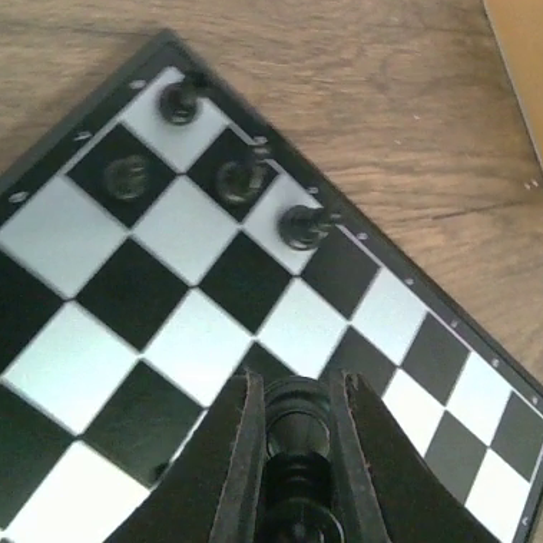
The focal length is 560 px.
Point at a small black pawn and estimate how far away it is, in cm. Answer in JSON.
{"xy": [304, 227], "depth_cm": 22.9}
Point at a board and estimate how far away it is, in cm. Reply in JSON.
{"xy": [26, 371], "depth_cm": 18.2}
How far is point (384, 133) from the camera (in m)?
0.300
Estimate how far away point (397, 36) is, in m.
0.321
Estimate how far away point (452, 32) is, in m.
0.344
